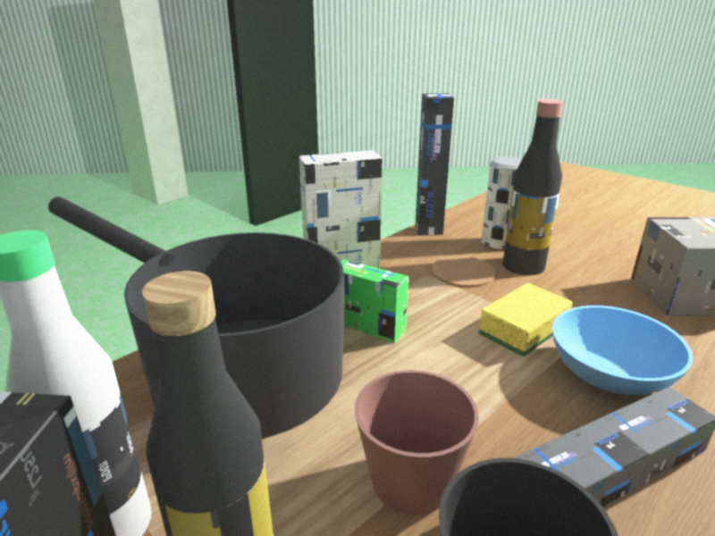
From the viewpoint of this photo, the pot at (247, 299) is sixty-two centimetres away.
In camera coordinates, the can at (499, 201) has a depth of seventy-seven centimetres.
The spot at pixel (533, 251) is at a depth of seventy-two centimetres.
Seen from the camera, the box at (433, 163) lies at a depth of eighty centimetres.
